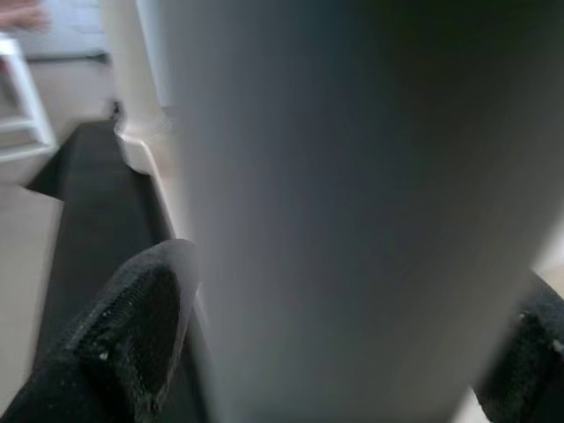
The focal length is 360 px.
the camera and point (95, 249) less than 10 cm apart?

No.

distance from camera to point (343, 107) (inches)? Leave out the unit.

2.5

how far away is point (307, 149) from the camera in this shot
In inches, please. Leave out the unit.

2.8

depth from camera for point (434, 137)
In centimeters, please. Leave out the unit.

6.3

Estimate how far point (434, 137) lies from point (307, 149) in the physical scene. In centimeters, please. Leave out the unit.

2.3

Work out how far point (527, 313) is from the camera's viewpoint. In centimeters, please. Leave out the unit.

6.6

